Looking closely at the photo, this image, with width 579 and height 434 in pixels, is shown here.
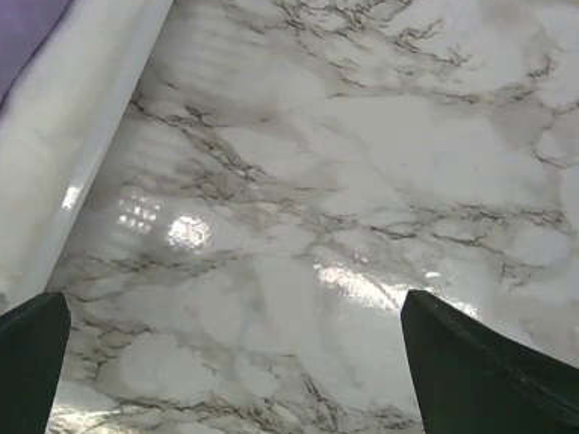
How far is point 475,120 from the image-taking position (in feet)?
1.33

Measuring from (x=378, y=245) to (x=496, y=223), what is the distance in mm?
79

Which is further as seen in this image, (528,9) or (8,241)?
(528,9)

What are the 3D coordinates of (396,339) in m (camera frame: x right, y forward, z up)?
(0.070, 0.393, -0.080)

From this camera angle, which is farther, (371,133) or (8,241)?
(371,133)

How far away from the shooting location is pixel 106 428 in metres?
0.39

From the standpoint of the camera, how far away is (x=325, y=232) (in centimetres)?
40.1

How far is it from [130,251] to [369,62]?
20.9 centimetres

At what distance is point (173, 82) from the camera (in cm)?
41.3

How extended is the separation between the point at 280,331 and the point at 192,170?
12.5cm

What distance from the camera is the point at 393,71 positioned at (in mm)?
411

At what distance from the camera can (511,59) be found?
0.41m

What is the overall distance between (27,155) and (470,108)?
286 mm

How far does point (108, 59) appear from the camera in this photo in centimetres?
35.6

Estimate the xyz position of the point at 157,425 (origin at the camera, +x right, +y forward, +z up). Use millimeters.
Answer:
(-88, 389, -139)

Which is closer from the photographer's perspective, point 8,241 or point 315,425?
point 8,241

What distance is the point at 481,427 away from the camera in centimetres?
10.2

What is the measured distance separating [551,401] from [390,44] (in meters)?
0.36

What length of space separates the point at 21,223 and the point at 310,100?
0.665ft

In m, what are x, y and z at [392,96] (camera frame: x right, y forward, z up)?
(0.069, 0.409, 0.082)

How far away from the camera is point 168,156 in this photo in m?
0.41
